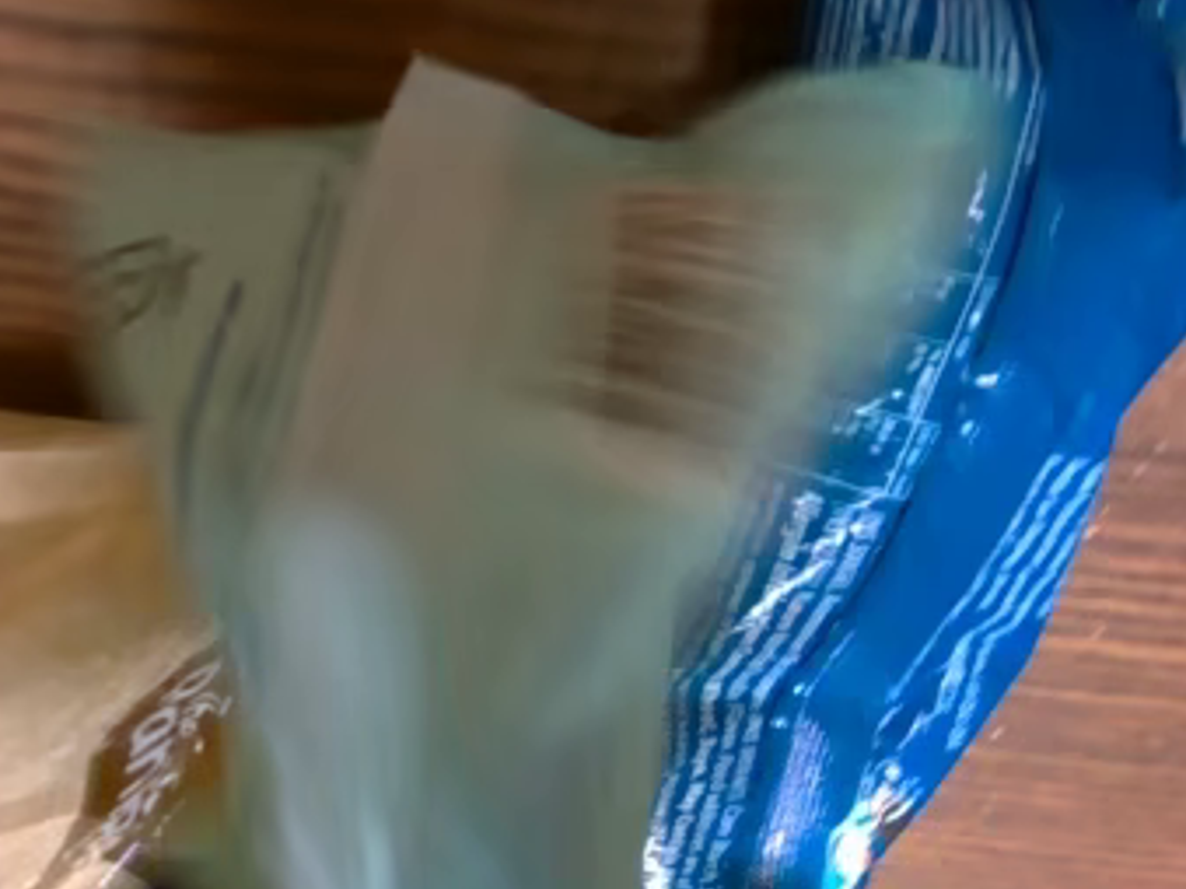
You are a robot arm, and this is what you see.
<question>If the wrist camera were aimed at the barcode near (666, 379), which way should it pan to aim at the pale green packet near (488, 323), left or right?
Options: right | left</question>
<answer>left</answer>
<question>To guide a person at the camera from the pale green packet near (488, 323) to the barcode, do I say go right or left?
Options: right | left</question>
<answer>right</answer>
